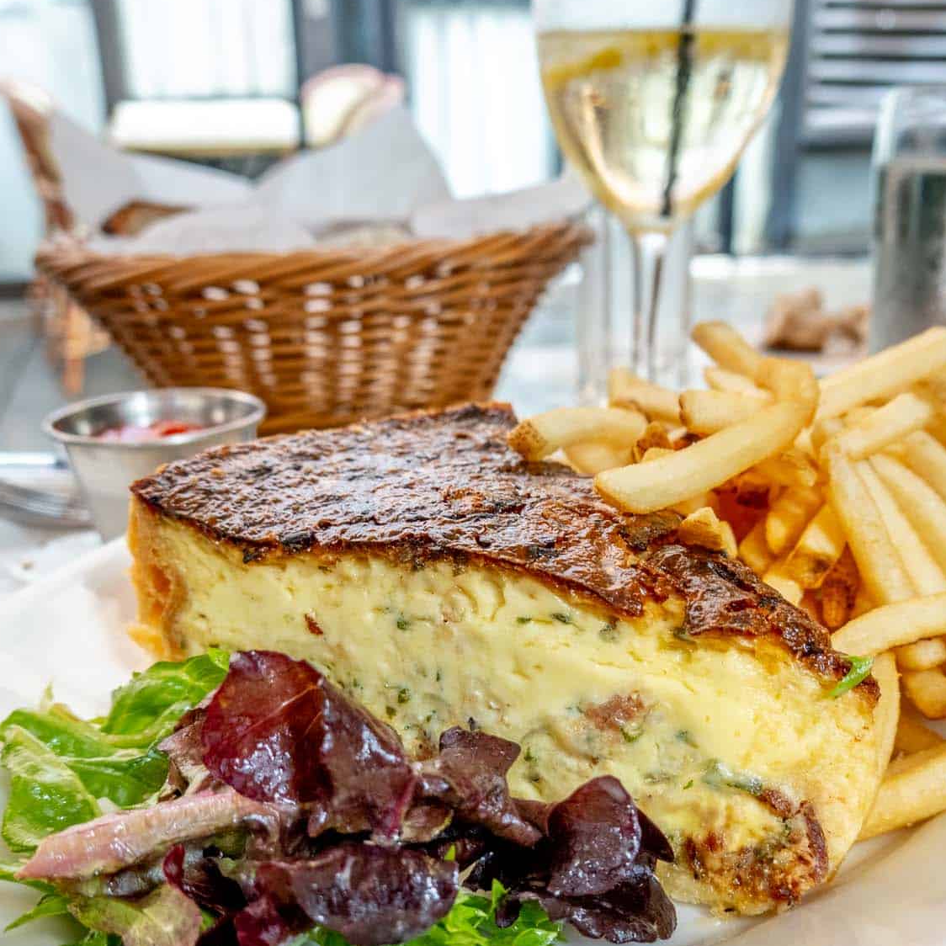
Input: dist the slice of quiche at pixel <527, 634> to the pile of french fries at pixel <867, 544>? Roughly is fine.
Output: ~7cm
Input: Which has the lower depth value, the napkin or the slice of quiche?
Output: The slice of quiche
